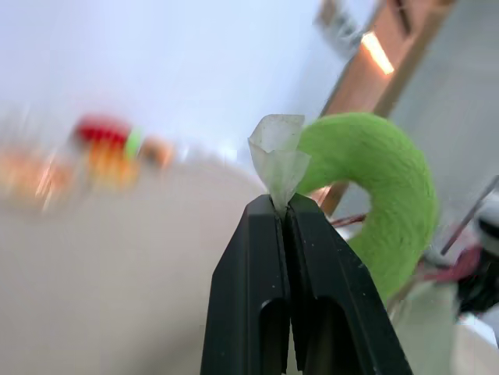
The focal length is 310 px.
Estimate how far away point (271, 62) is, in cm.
88.7
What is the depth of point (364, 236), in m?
0.10
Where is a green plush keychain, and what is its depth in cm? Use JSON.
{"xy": [361, 148], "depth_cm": 9.6}
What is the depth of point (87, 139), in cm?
54.0
